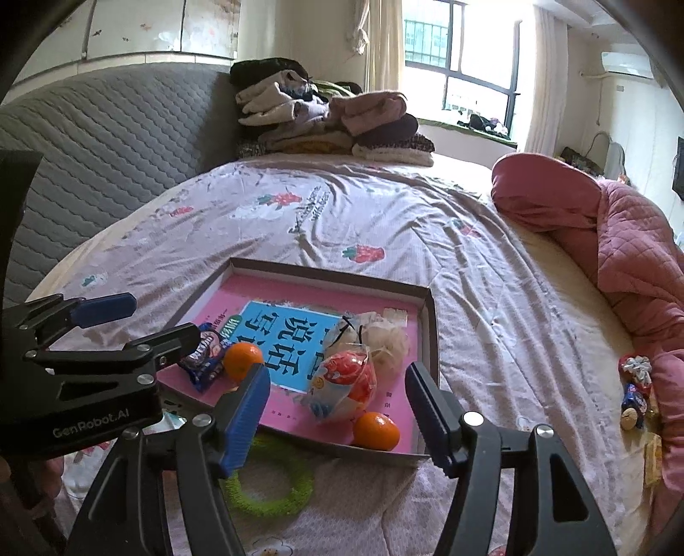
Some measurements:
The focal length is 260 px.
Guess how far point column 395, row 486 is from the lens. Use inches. Roughly 6.9 inches.
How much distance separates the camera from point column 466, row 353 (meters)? Roughly 0.291 meters.
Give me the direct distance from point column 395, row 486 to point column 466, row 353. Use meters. Roughly 0.182 meters.
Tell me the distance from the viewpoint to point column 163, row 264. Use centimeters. Roughly 40.1 centimeters.
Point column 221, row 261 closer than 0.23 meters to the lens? No.
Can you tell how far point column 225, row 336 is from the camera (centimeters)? Roughly 29.7 centimeters.
